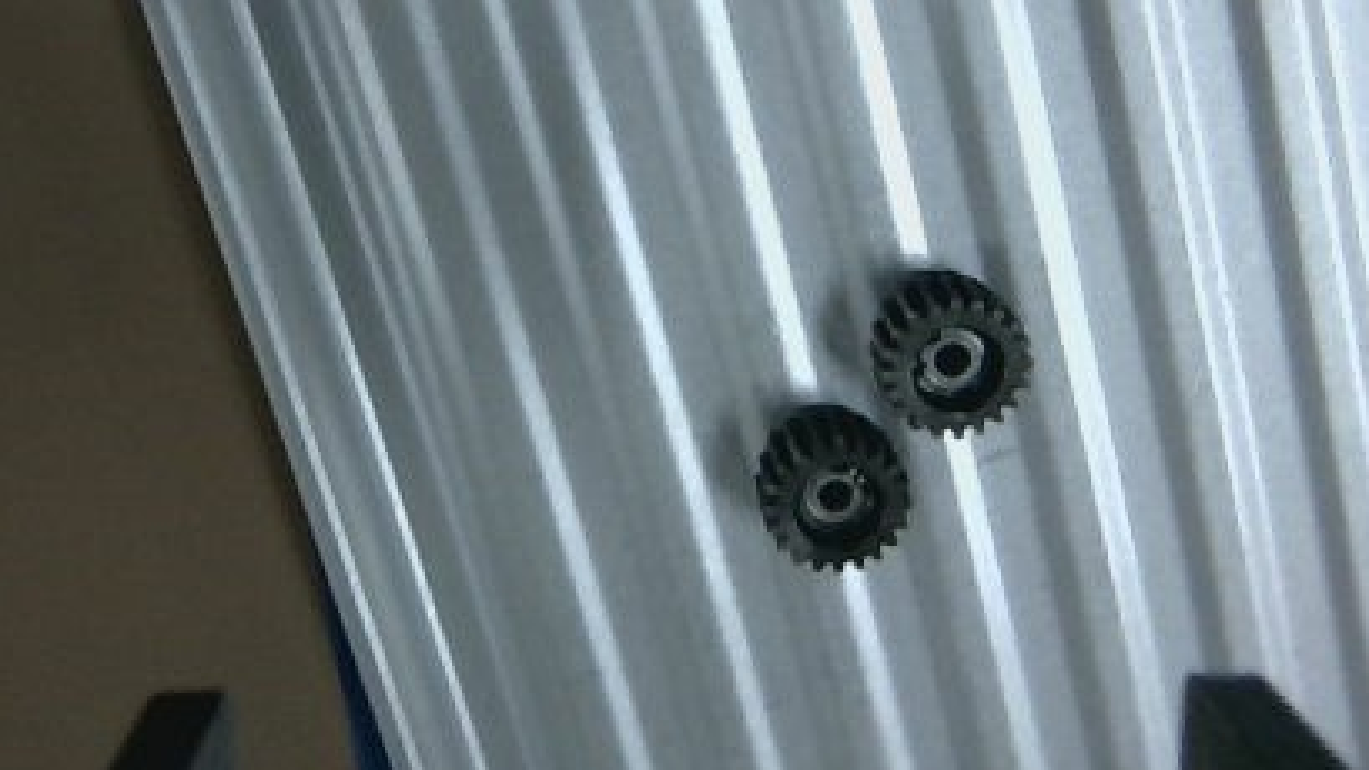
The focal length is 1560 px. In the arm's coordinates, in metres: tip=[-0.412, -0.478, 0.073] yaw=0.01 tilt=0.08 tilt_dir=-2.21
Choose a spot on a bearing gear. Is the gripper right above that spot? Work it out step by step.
Bearing gear: pixel (831, 483)
Going straight down, the gripper lands at: (686, 456)
Error right in the image ≈ 0.021 m
Error up in the image ≈ -0.002 m
Image right, in the arm's axes = (cos(yaw), sin(yaw)) = (cos(0.01), sin(0.01)) = (1.000, 0.010)
Image up, in the arm's axes = (-sin(yaw), cos(yaw)) = (-0.010, 1.000)
Move = error right · image right + error up · image up = 0.021 · (1.000, 0.010) + (-0.002) · (-0.010, 1.000) = (0.021, -0.002) m
New position = tip + move = (-0.412, -0.478) + (0.021, -0.002) = (-0.391, -0.480) m
Length of the move = √(0.021² + (-0.002)²) = 0.021 m
Lined up (within 0.02 m)? 0.021 ≥ 0.02, so no
